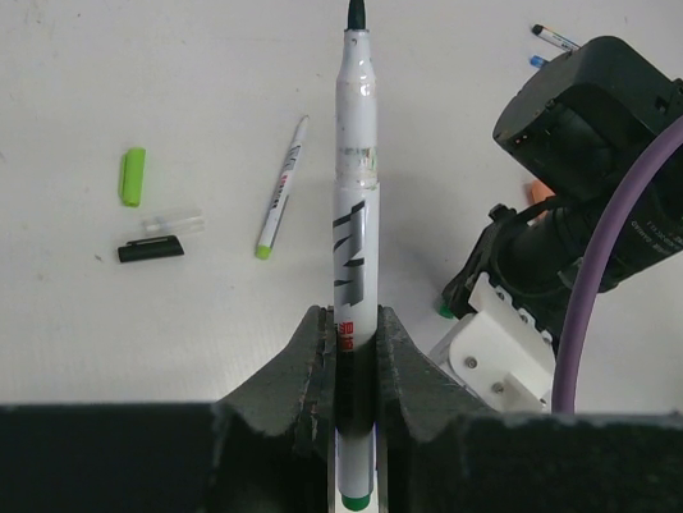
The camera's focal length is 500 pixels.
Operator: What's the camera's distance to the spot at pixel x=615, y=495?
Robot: 29 mm
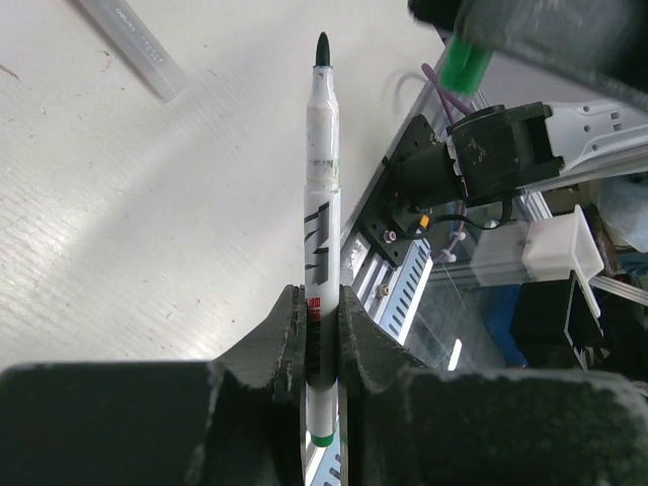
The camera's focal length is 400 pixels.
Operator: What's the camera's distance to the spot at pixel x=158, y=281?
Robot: 244 mm
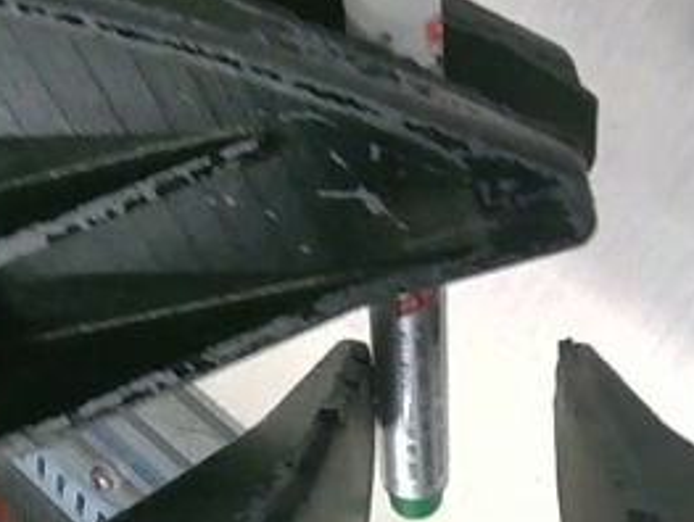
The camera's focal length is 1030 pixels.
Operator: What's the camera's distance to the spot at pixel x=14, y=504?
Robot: 448 mm
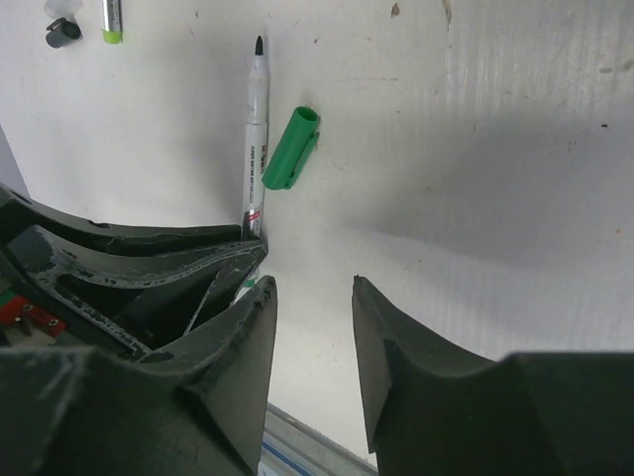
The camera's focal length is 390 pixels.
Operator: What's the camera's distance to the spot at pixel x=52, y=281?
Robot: 106 mm
